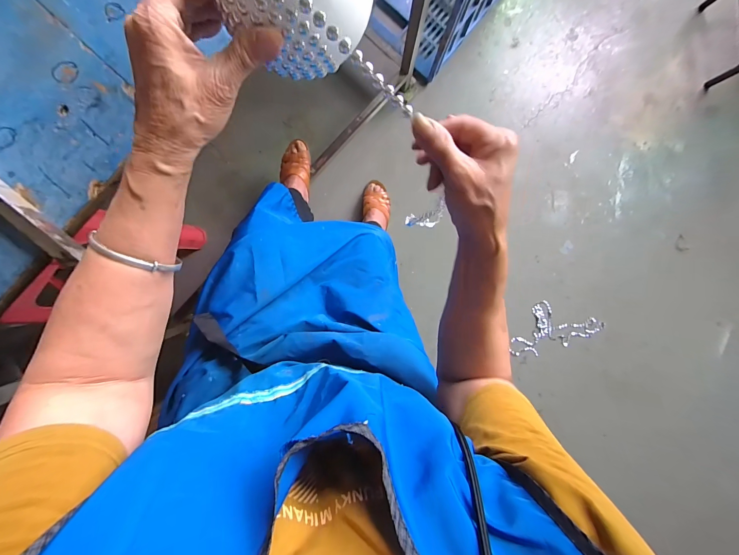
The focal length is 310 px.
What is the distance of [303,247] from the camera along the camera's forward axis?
19.95 inches

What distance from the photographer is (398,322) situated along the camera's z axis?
1.639 ft

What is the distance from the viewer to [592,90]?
102.2 cm

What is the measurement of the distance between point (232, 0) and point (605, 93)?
4.133ft

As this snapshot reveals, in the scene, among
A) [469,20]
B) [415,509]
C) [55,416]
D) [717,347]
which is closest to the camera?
[415,509]

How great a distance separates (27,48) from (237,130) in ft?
2.08

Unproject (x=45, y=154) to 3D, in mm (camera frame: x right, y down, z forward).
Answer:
(-337, -128, 326)

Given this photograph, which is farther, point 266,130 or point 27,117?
point 266,130

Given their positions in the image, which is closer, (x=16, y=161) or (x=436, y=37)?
(x=16, y=161)

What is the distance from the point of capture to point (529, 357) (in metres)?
1.07

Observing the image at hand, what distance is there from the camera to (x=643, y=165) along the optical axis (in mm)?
1038

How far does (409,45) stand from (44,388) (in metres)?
0.95

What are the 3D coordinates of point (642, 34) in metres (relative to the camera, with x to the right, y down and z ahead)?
(0.856, -0.763, 0.982)

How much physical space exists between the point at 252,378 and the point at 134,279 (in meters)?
0.13

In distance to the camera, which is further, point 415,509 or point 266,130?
point 266,130

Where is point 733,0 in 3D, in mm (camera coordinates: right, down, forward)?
(1108, -841, 951)

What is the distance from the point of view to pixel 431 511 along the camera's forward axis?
0.595ft

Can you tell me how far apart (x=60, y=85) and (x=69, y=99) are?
0.048ft

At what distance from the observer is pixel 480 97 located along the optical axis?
1.00 m

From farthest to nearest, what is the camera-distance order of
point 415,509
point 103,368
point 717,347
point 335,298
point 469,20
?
1. point 717,347
2. point 469,20
3. point 335,298
4. point 103,368
5. point 415,509

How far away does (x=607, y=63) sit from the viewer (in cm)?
101.8

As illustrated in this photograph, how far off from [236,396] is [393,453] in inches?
5.44

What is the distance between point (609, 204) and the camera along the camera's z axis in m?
1.04
